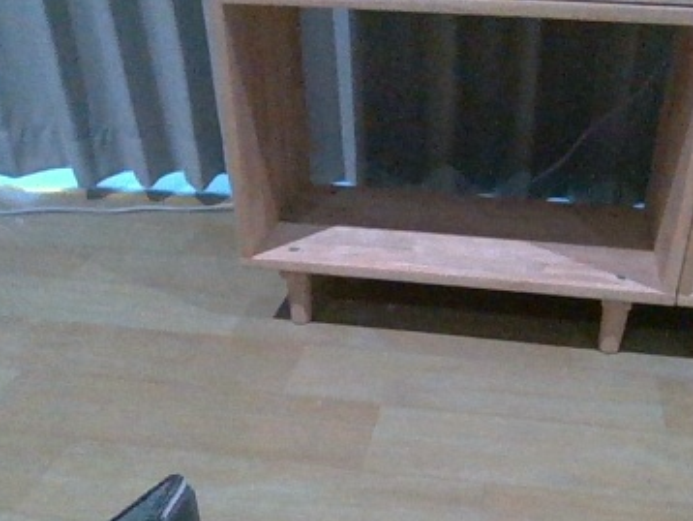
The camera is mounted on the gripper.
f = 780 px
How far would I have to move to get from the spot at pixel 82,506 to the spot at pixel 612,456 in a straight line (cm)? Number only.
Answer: 59.8
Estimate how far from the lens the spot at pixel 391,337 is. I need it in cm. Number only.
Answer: 110.9
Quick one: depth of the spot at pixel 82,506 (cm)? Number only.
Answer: 84.1
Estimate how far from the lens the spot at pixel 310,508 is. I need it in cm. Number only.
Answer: 81.5
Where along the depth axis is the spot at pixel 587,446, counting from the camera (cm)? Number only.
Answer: 88.0
